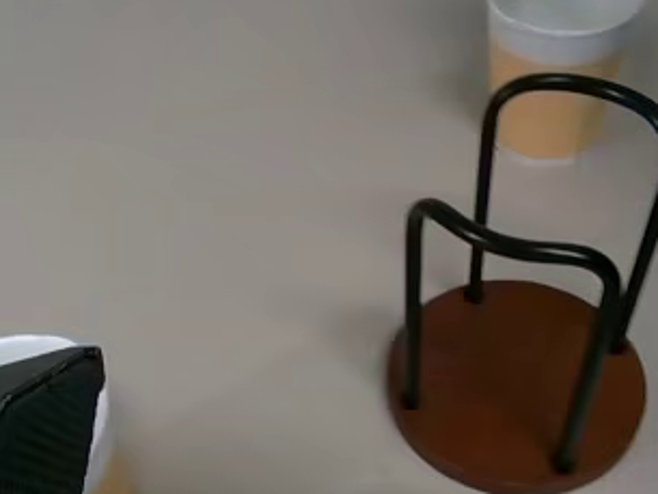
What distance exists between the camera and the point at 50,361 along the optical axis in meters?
0.091

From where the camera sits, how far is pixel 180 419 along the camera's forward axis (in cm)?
35.8

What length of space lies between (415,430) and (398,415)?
11 millimetres

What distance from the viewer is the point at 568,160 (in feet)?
1.492

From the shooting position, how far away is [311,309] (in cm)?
39.5

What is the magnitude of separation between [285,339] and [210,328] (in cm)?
3.6

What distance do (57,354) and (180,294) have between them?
1.028ft

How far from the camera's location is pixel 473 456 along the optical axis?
327 millimetres

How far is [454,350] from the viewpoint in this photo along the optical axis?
1.193 ft

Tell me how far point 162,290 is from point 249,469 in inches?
4.22

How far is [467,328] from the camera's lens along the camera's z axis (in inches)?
14.66

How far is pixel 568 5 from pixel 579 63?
4.3cm

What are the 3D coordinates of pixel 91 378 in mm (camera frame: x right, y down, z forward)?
(-28, 15, 97)

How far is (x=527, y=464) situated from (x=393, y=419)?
58 millimetres

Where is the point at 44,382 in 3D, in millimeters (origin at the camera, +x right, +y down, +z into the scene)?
(-29, 14, 84)

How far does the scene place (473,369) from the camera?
35.6cm

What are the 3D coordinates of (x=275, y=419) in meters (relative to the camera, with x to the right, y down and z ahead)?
(-0.023, 0.074, 0.356)

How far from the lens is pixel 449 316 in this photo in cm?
37.8
